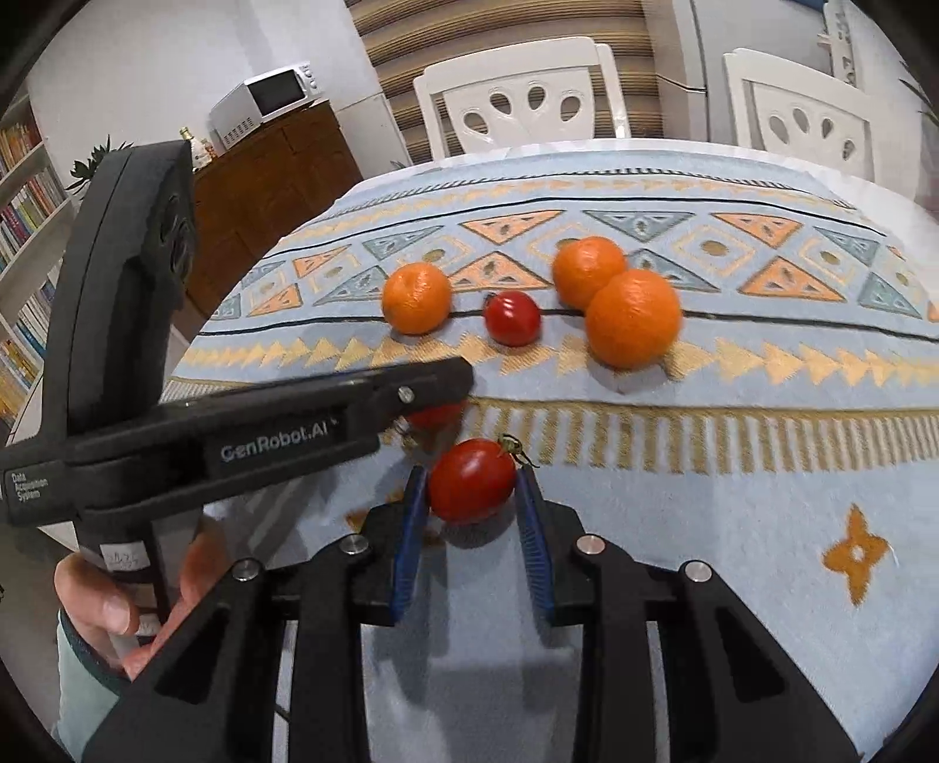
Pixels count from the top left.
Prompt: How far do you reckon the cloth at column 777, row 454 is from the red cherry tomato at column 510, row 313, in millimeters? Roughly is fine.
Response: around 139 millimetres

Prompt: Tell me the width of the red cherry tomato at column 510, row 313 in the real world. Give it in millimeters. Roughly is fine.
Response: around 27 millimetres

